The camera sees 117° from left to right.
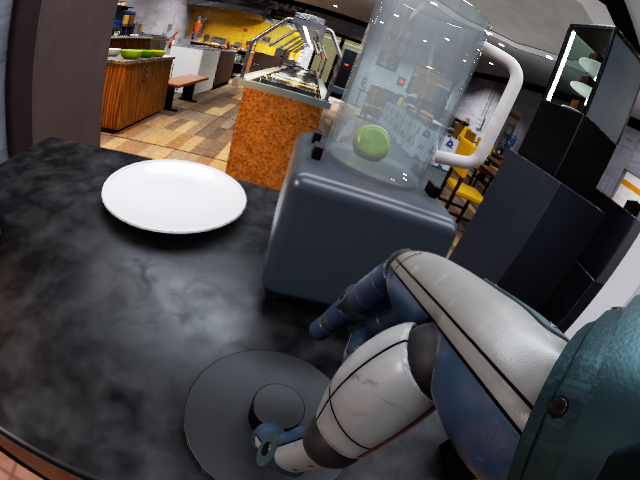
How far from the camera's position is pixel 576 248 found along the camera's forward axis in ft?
4.788

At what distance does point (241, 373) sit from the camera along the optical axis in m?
0.222

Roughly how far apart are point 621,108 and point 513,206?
0.943 metres

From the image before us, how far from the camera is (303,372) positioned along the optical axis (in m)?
0.242

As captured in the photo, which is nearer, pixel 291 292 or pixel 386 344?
pixel 386 344

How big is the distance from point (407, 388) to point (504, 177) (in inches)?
79.37

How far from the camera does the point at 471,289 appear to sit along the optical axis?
79mm

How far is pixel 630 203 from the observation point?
3.515m

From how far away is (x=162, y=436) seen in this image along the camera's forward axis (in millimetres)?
173

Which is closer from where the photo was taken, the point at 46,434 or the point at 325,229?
the point at 46,434

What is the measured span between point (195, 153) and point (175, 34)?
860.3 centimetres

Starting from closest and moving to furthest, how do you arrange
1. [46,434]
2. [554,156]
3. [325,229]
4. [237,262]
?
[46,434] < [325,229] < [237,262] < [554,156]

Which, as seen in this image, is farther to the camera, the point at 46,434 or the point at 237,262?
the point at 237,262

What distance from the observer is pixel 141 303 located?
262 mm

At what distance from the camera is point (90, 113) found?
1081mm

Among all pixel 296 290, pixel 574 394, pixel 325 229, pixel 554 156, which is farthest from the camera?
pixel 554 156

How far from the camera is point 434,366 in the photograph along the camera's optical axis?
0.226ft

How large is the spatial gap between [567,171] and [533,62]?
5633 millimetres

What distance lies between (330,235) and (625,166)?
6798mm

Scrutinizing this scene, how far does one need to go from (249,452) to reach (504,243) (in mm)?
1802

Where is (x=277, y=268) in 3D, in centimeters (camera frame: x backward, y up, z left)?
(-29.7, -2.7, 4.1)

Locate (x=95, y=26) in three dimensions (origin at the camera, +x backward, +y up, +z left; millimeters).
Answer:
(-841, 875, 921)

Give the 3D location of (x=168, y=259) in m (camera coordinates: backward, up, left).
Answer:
(-0.323, -0.022, 0.169)
